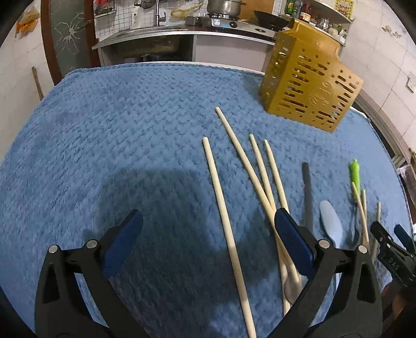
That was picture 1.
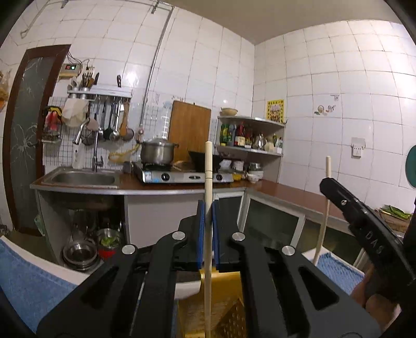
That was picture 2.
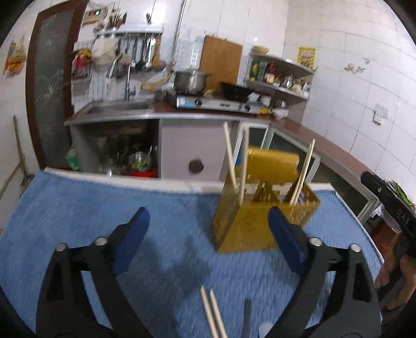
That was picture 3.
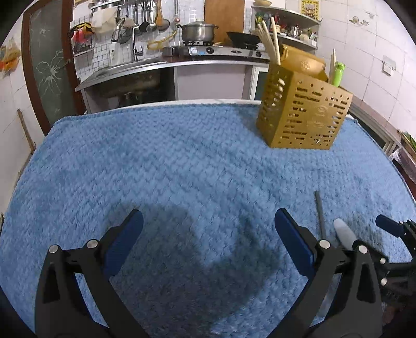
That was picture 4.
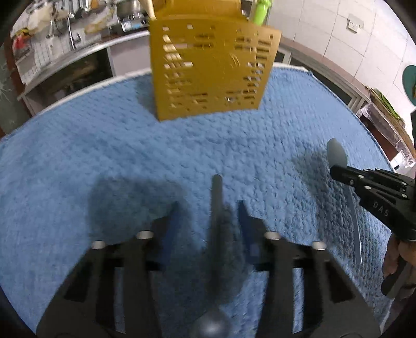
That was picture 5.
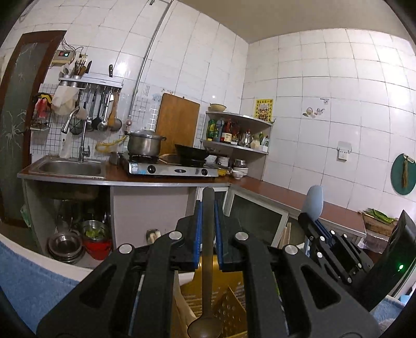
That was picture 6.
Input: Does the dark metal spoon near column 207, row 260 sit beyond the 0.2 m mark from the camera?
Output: no
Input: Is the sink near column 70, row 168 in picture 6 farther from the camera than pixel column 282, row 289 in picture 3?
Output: yes
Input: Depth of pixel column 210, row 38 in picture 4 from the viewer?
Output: 0.906 m
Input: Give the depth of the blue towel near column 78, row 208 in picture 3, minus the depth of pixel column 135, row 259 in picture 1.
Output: 0.148 m
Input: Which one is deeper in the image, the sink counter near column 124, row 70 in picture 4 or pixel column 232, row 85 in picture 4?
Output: pixel column 232, row 85 in picture 4
